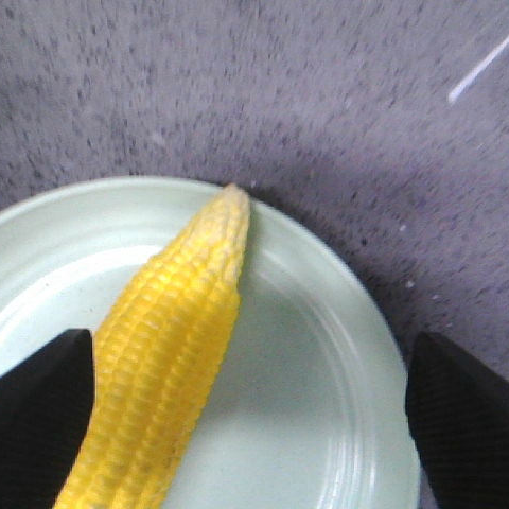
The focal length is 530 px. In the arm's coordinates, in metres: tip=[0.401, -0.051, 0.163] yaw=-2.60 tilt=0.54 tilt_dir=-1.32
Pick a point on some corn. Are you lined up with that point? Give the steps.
Corn: at (161, 341)
Spot straight below the gripper: (223, 350)
Offset right in the picture ≈ -0.021 m
Offset up in the picture ≈ 0.003 m
Picture right, in the arm's axes = (cos(yaw), sin(yaw)) = (cos(-2.60), sin(-2.60)) = (-0.857, -0.516)
Picture up, in the arm's axes = (-sin(yaw), cos(yaw)) = (0.516, -0.857)
Move = offset right × picture right + offset up × picture up = -0.021 × (-0.857, -0.516) + 0.003 × (0.516, -0.857) = (0.020, 0.008) m
New position = tip + move = (0.401, -0.051) + (0.020, 0.008) = (0.421, -0.043) m
Distance to move = √(0.020² + 0.008²) = 0.022 m
Lined up (within 0.02 m)? 0.022 ≥ 0.02, so no
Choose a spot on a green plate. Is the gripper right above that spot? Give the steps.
Green plate: at (302, 426)
Spot straight below the gripper: (223, 350)
Offset right in the picture ≈ 0.034 m
Offset up in the picture ≈ -0.030 m
Picture right, in the arm's axes = (cos(yaw), sin(yaw)) = (cos(-2.60), sin(-2.60)) = (-0.857, -0.516)
Picture up, in the arm's axes = (-sin(yaw), cos(yaw)) = (0.516, -0.857)
Move = offset right × picture right + offset up × picture up = 0.034 × (-0.857, -0.516) + (-0.030) × (0.516, -0.857) = (-0.045, 0.008) m
New position = tip + move = (0.401, -0.051) + (-0.045, 0.008) = (0.356, -0.043) m
Distance to move = √((-0.045)² + 0.008²) = 0.046 m
Lined up (within 0.02 m)? 0.046 ≥ 0.02, so no
